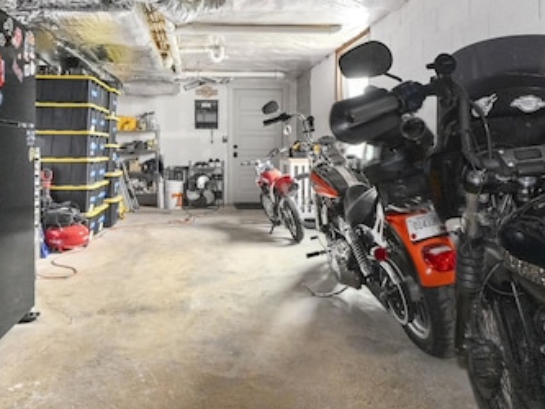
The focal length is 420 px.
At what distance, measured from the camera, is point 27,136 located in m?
2.05

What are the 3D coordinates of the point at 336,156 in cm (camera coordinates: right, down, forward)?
(41, -34, 292)

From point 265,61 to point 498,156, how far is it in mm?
5413

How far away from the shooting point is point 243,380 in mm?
1800

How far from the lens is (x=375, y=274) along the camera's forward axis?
218 centimetres

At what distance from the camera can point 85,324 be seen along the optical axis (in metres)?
2.25

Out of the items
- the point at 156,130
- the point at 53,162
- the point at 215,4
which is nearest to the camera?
the point at 215,4

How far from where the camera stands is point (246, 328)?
7.55 feet

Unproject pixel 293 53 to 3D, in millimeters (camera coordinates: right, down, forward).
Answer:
(252, -2040, 5529)

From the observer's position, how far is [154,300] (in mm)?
2652

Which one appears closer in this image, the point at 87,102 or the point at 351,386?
the point at 351,386

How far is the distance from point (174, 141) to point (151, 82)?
108cm

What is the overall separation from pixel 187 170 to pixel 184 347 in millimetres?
5293

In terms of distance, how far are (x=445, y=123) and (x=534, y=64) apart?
0.26 metres

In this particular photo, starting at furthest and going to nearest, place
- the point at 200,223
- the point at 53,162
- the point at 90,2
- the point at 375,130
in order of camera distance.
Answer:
the point at 200,223 → the point at 53,162 → the point at 90,2 → the point at 375,130

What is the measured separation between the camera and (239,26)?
14.1 feet

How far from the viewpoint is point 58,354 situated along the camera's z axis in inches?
76.1

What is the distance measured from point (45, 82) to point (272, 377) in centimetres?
382

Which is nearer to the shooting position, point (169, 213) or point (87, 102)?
point (87, 102)

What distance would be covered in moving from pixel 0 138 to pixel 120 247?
2364 mm

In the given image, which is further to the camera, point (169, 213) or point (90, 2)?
point (169, 213)

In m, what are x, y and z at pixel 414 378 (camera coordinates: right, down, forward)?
(0.56, 0.70, 1.89)

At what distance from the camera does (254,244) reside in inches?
168
